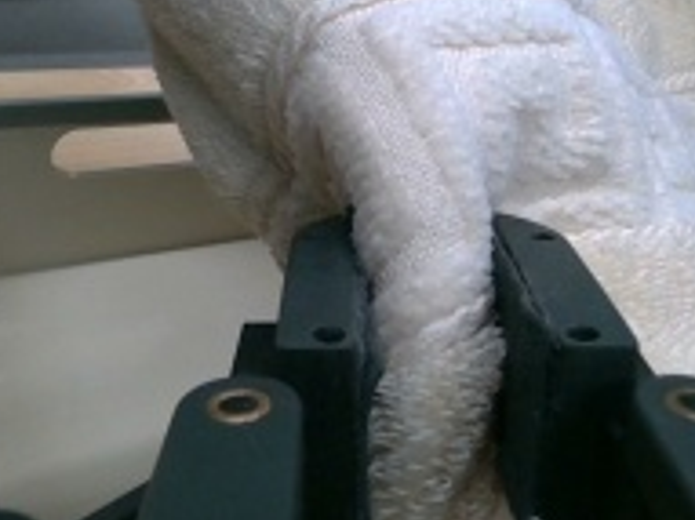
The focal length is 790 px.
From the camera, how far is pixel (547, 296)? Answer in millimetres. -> 84 mm.
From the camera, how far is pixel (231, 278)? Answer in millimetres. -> 390 mm.
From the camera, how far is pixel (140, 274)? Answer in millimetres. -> 377 mm.
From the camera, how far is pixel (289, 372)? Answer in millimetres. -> 77 mm.
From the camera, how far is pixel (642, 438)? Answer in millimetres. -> 69 mm.
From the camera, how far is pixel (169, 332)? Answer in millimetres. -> 356 mm.
